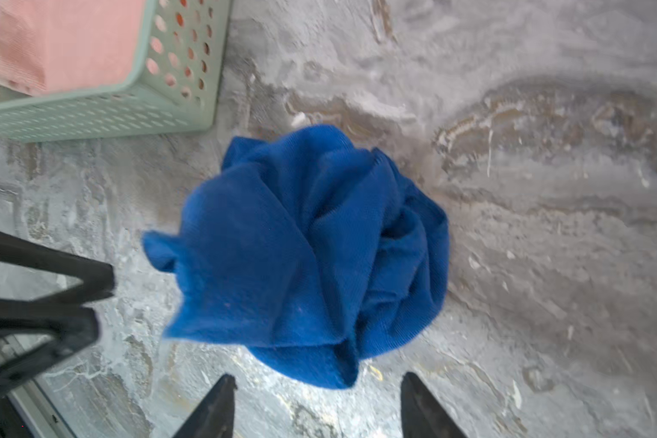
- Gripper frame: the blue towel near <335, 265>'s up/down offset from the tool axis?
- The blue towel near <335, 265> is 1.3 centimetres up.
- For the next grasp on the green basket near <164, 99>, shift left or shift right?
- Left!
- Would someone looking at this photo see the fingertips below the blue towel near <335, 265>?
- Yes.
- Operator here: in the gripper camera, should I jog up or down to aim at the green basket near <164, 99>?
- The answer is up.
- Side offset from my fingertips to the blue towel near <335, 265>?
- Around 0.9 centimetres right.
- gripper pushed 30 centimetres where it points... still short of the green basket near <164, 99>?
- no
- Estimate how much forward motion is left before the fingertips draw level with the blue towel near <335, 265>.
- Looks like 4.8 centimetres.
